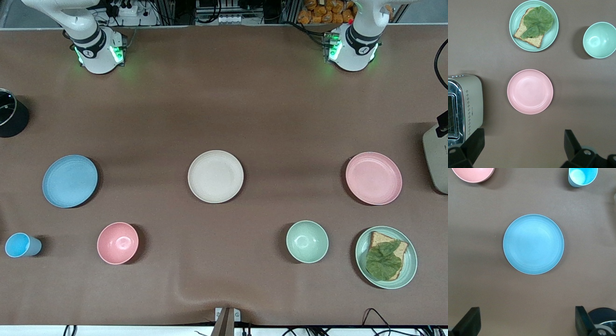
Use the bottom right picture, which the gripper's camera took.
Prompt: For this image, determine the depth of the blue plate seen at [533, 244]. I need it in inches.
Response: 21.3in

Prompt: What depth does the camera see the spot at pixel [592, 274] at, in inches?
Response: 21.8in

Prompt: The spot at pixel [589, 218]: more than 37in from the lens or not? Write 1 for yes and 0 for no.
Response: 0

Prompt: If you measured from the camera, would the spot at pixel [544, 335] or the spot at pixel [580, 230] be closer?
Response: the spot at pixel [580, 230]

Prompt: I'd like to know the distance between the spot at pixel [544, 335] and the blue plate seen at [533, 244]. I need it in inches.
Response: 14.0in

Prompt: what is distance of the spot at pixel [466, 228] to the camera
I need it in inches.
Response: 21.8in

Prompt: how far away is the spot at pixel [586, 222] from the camera in this shot
I need it in inches.
Response: 20.6in

